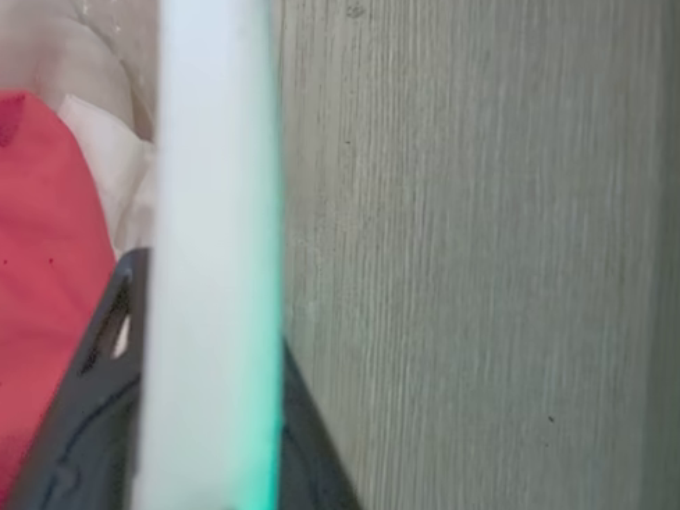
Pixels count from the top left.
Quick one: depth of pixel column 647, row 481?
roughly 11 inches
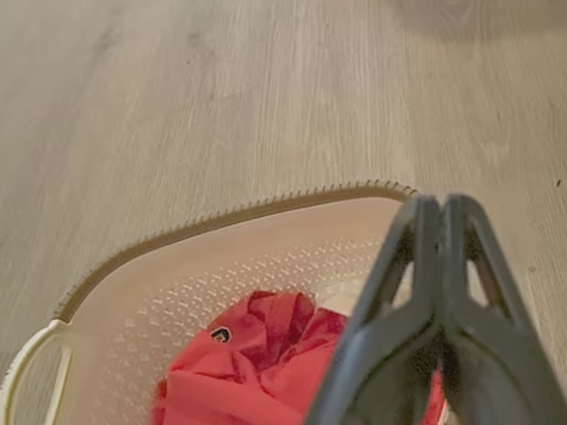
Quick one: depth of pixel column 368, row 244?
roughly 21 inches
